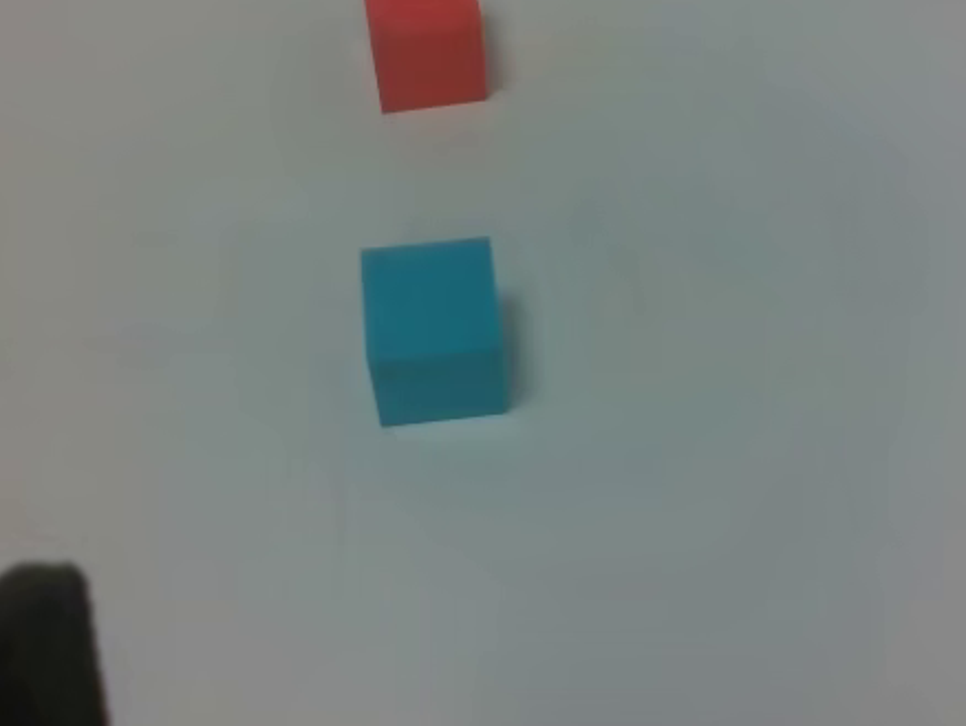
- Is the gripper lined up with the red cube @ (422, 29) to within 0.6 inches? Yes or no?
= No
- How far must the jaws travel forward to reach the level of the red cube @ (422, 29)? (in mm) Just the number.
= 382
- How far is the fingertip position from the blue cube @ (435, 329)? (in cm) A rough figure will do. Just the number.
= 28
